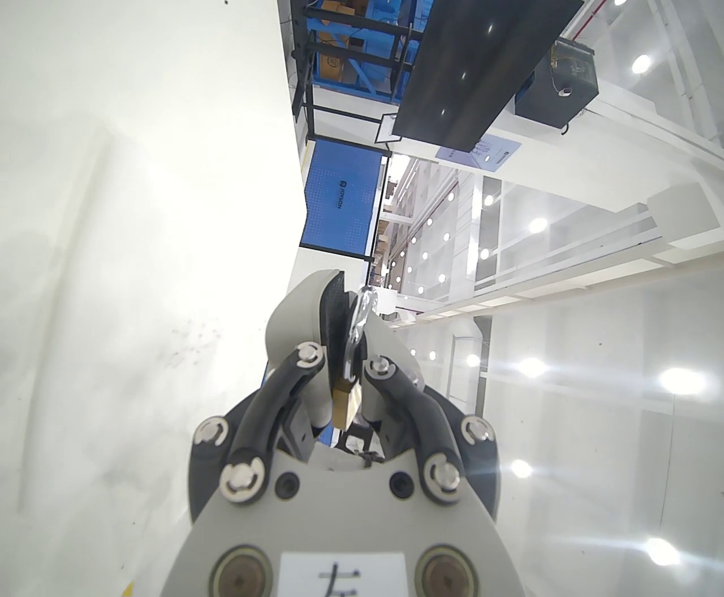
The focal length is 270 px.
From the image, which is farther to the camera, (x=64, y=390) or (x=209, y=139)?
(x=209, y=139)

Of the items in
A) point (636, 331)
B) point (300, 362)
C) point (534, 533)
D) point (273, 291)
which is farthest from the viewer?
point (534, 533)

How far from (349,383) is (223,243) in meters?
0.219

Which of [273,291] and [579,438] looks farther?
[579,438]

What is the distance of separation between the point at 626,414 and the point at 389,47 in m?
4.836

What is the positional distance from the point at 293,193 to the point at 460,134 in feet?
8.238

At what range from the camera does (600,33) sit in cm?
294.0

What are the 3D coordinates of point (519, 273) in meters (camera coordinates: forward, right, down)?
(4.725, 2.976, -0.445)

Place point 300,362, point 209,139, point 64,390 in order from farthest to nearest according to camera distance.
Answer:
1. point 209,139
2. point 64,390
3. point 300,362

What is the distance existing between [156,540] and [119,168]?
37.5 centimetres

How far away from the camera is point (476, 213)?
5503mm

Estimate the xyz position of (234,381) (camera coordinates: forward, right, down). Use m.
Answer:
(0.422, -0.185, 0.131)

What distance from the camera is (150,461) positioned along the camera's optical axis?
0.738 ft

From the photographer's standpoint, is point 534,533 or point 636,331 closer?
point 636,331

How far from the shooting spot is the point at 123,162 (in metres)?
0.130

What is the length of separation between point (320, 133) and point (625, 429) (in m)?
5.385

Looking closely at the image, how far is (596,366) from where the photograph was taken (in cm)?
363.3

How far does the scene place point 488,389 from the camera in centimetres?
508.6

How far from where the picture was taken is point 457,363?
5.922m

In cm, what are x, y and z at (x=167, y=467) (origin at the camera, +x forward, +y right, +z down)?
(26.0, -18.7, 17.1)

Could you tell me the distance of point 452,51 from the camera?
169.5 centimetres

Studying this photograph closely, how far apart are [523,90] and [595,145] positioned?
3.681 ft

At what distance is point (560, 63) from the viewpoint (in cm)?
231.3
